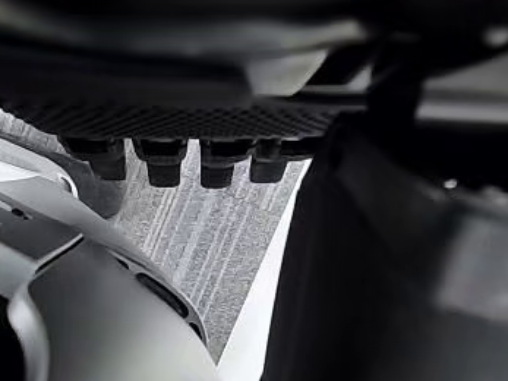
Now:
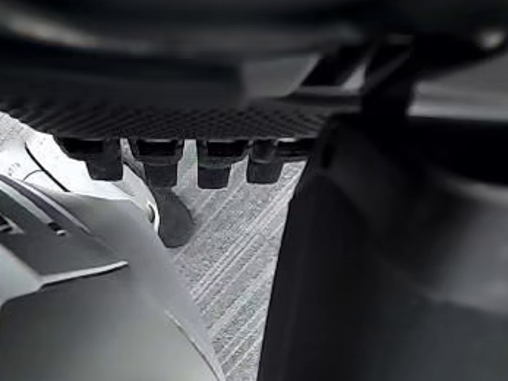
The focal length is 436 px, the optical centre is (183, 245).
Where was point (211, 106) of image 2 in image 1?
on the gripper
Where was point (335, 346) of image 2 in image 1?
on the gripper
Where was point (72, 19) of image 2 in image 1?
on the gripper
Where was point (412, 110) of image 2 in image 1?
on the gripper
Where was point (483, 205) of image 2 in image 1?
on the gripper
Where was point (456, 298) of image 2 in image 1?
on the gripper
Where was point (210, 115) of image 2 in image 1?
on the gripper
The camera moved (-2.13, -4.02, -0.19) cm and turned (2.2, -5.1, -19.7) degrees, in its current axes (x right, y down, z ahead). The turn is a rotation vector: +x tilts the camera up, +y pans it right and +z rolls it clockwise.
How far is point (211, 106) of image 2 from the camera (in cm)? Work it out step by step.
Match in image 1: it moves with the camera, so can't triangulate
Depth by eye: about 6.7 cm
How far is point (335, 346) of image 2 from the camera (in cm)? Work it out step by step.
Match in image 1: it moves with the camera, so can't triangulate
Depth by eye: about 5.4 cm
